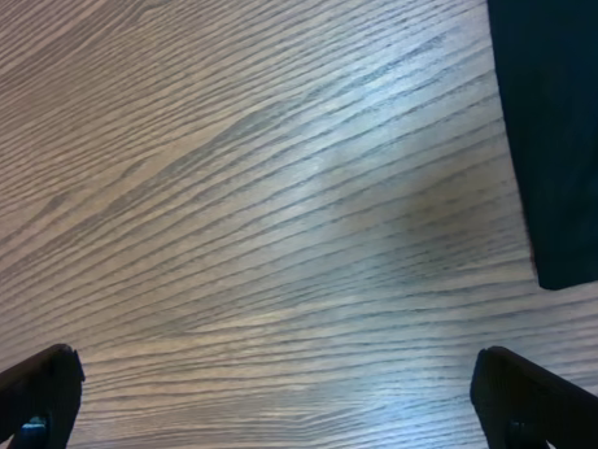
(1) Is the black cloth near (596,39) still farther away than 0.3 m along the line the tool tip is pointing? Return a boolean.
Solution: False
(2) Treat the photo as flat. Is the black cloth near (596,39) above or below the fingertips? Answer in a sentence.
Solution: The black cloth near (596,39) appears above the fingertips in the photo.
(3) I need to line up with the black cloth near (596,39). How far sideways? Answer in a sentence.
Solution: I'd say 0.144 m to the right.
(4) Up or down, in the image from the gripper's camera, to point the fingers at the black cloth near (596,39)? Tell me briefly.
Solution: In the picture, up.
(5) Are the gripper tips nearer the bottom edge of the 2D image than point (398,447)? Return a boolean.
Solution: False.
